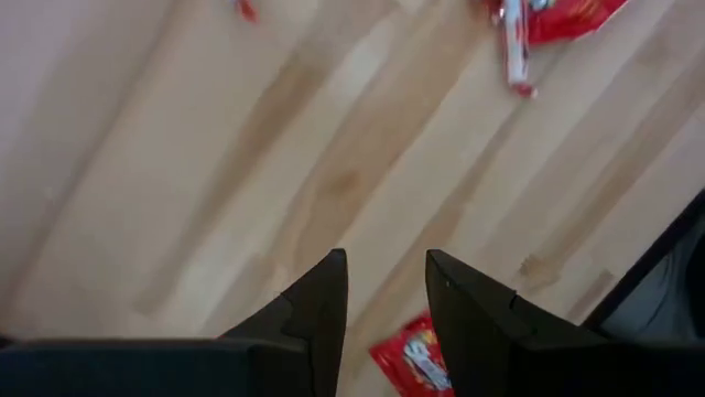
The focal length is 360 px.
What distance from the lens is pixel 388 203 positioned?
23.0 centimetres

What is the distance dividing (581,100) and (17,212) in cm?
33.8

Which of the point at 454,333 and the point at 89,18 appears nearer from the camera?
the point at 454,333

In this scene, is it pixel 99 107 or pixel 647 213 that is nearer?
pixel 99 107

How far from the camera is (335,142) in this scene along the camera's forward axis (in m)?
0.209

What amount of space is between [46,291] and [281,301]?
0.684 feet

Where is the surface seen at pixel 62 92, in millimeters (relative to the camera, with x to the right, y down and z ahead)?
(-142, -53, 170)

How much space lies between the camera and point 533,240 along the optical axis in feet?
0.874

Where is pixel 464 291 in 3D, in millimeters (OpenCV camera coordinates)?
(23, 19, 76)

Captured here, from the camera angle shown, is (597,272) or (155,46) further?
(597,272)

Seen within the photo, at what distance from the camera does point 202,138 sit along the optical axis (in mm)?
192

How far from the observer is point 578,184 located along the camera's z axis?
258mm

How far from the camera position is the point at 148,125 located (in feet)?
0.602

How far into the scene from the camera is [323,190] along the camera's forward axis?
21.7 cm

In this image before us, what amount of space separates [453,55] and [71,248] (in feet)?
0.794

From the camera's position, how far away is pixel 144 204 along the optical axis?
0.646 feet

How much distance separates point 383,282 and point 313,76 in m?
0.143

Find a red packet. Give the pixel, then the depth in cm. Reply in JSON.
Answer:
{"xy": [413, 364], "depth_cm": 27.2}
